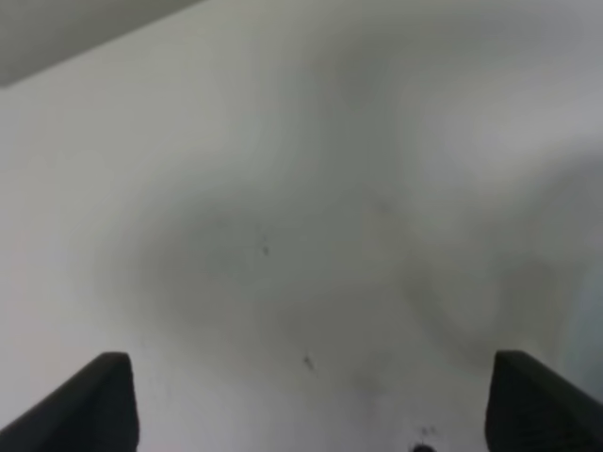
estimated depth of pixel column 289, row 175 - 0.22 meters
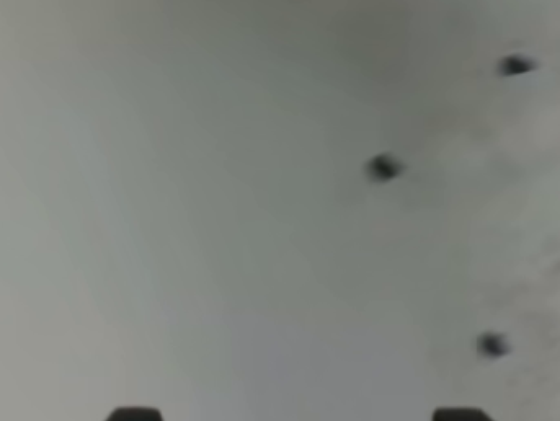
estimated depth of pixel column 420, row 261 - 0.38 meters
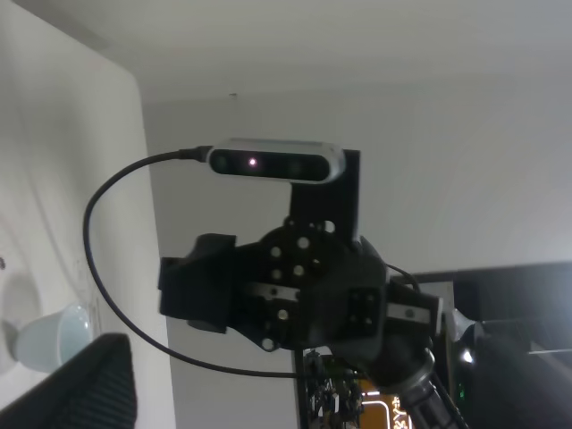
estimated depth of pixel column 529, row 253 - 1.20 meters
